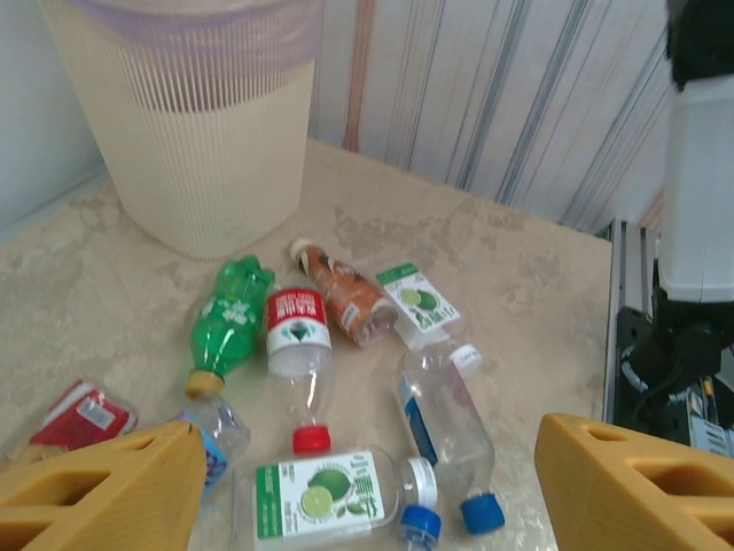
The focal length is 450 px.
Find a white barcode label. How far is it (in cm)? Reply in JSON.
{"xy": [90, 410], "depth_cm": 33.4}
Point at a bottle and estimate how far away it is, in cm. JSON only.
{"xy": [227, 321], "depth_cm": 41.7}
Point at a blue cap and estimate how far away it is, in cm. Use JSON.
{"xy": [483, 515], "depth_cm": 34.3}
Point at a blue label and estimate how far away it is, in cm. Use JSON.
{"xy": [215, 458], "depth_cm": 33.5}
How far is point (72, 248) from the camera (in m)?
0.54
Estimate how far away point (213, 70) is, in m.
0.39
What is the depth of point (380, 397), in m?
0.45
